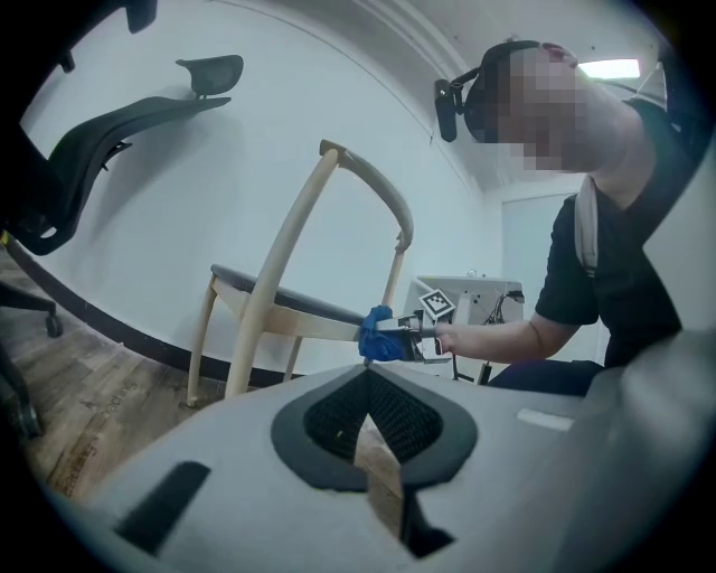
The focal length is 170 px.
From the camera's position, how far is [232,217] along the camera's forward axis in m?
0.51

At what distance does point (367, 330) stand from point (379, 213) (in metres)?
0.72

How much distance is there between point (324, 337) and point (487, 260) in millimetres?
2079

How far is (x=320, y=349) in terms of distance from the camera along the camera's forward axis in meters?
0.73

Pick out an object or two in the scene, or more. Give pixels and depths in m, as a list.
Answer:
- chair [270,297]: 0.196 m
- cloth [377,337]: 0.380 m

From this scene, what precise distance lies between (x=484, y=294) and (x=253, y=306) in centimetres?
106.2

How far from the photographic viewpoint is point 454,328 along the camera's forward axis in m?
0.35

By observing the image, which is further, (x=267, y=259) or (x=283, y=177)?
(x=283, y=177)

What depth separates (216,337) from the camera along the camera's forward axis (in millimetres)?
489

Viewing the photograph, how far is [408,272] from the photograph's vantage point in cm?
104.3

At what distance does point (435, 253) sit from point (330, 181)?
0.90 m

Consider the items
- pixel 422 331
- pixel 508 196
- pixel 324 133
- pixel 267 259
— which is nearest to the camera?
pixel 267 259

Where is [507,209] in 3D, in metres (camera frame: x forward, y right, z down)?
(1.633, 1.837, -0.947)

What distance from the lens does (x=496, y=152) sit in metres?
1.55

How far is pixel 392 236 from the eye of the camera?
3.121 feet

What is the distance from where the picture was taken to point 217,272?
314 millimetres

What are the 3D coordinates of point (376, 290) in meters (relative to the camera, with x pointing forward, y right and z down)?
(0.900, 0.081, 0.030)

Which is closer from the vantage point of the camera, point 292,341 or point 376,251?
point 292,341
